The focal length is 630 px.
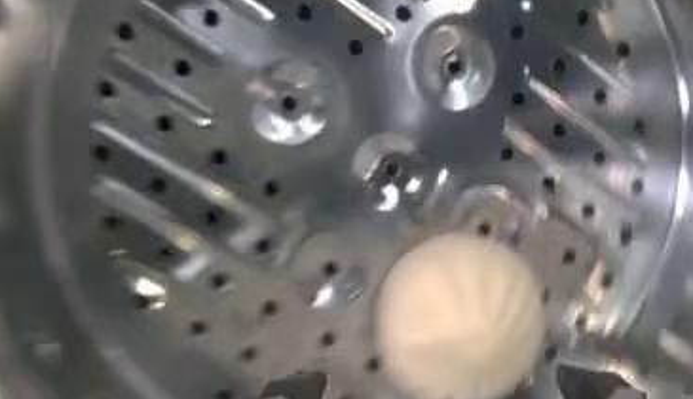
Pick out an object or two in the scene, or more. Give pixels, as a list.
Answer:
- bun (458, 333)

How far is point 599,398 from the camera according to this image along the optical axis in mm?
173

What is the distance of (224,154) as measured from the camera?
27.1 centimetres

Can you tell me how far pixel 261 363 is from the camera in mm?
274

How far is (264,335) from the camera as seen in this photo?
10.85 inches

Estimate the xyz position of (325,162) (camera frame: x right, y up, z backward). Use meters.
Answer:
(-0.008, 0.015, -0.275)

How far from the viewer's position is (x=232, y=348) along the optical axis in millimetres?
274

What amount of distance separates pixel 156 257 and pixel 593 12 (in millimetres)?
218

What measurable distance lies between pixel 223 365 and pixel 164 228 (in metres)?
0.06

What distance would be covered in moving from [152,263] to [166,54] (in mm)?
85

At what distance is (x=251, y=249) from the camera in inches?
10.90

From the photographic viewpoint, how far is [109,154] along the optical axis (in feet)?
0.89

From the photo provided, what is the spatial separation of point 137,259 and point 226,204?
43 millimetres

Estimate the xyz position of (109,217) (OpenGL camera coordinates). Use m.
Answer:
(-0.097, -0.008, -0.272)

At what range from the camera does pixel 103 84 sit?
0.27 m
